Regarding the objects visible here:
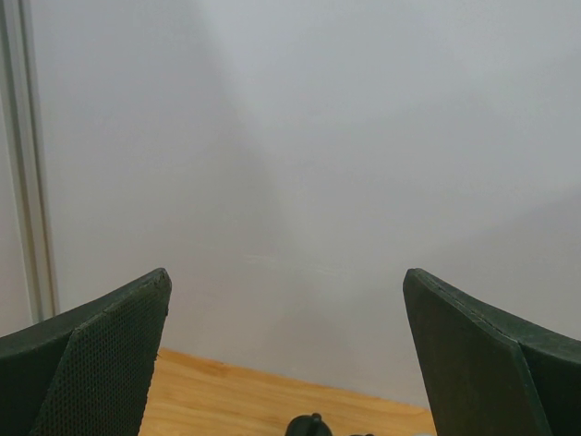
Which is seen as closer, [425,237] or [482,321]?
[482,321]

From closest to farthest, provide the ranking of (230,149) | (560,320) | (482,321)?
(482,321) < (230,149) < (560,320)

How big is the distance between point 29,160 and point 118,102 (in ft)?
0.525

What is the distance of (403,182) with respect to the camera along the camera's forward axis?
21.08 inches

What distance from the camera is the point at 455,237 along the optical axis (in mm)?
561

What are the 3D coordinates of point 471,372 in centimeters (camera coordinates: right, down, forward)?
(4.4, 3.8, 9.6)

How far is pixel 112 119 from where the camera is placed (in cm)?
54.3

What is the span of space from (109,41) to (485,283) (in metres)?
0.614

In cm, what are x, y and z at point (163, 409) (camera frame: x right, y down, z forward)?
(-19.7, 29.6, 60.9)

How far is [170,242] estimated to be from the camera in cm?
61.5

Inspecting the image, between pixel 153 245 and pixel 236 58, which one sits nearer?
pixel 236 58

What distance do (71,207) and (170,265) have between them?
17.3cm

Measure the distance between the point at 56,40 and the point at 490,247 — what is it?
25.33 inches

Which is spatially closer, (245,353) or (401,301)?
(401,301)

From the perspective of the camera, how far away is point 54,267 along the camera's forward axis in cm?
65.9

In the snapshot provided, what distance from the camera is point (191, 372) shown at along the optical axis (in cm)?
67.8

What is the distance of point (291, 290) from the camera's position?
0.628m

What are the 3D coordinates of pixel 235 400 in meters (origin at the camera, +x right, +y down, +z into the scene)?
(-0.091, 0.299, 0.647)

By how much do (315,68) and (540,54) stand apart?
26.0 centimetres

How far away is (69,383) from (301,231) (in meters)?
0.508

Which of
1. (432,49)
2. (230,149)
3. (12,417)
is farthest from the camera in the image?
(230,149)

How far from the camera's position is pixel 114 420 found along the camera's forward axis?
9.8 centimetres

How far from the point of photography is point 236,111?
521 mm
